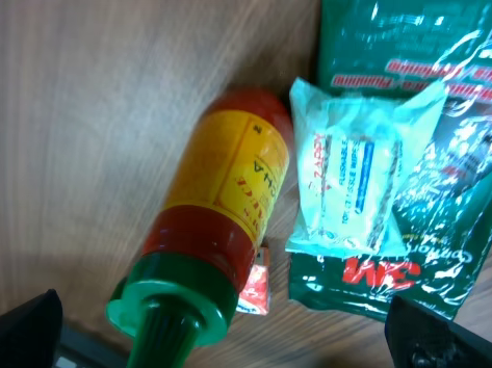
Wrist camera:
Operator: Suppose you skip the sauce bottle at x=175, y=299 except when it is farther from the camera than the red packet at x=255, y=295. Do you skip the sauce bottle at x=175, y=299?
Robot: Yes
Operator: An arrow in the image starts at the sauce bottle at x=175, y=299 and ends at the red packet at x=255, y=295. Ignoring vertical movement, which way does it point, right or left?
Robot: Right
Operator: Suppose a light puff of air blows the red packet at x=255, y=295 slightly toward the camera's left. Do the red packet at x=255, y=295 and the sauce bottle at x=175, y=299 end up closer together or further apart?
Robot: Closer together
